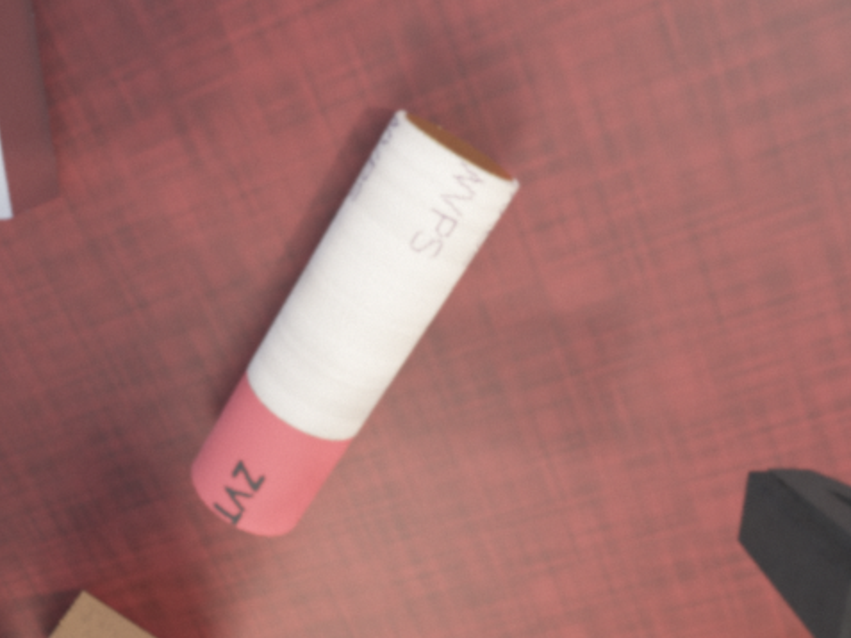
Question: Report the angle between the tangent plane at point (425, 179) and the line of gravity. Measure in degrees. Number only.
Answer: 77

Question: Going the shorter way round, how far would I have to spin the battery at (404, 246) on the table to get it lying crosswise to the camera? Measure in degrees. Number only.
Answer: 59

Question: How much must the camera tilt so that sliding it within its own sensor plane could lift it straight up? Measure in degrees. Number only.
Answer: 71

